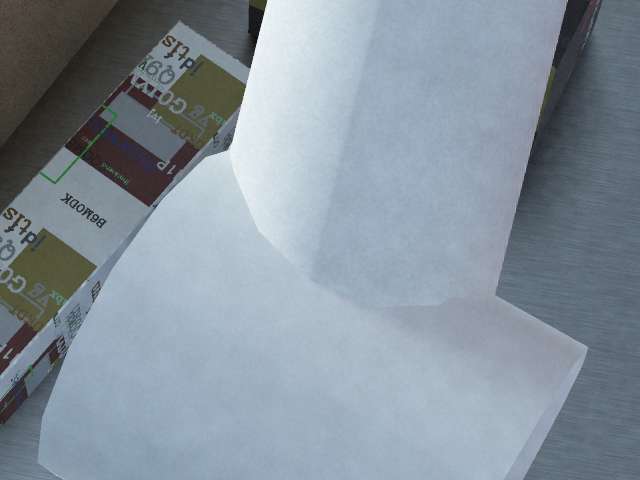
estimated depth of the surface at (138, 270) (centimeters) = 39.3
the surface at (387, 67) distance from lens (centimeters) = 39.4
nearest pick (the surface at (254, 146), the surface at (167, 132)) = surface at (254, 146)
distance between the surface at (254, 146) and the surface at (1, 415) (centimeters) = 37.8
